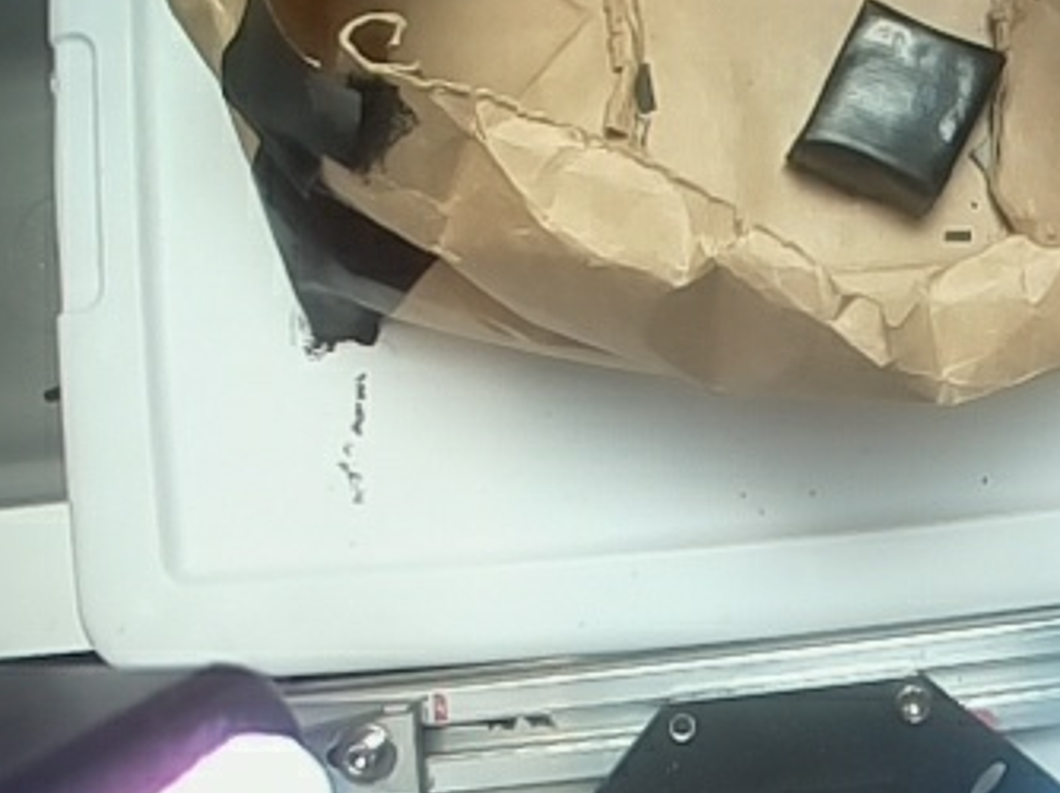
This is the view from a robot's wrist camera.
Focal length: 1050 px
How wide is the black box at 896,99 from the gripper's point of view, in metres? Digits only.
0.041
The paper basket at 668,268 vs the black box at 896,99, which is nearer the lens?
paper basket
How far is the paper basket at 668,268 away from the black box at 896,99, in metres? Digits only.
0.124
